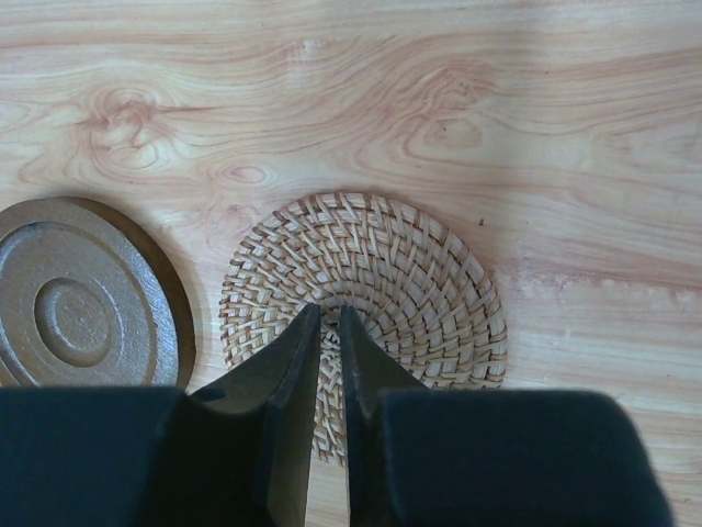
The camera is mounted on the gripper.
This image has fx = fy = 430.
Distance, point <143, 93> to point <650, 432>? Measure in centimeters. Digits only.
21.5
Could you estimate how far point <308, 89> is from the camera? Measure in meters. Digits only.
0.143
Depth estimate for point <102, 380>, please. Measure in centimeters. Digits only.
18.4
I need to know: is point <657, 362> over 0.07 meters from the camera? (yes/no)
Yes.
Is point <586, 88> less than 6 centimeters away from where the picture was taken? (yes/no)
No.
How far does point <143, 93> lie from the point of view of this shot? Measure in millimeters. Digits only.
159
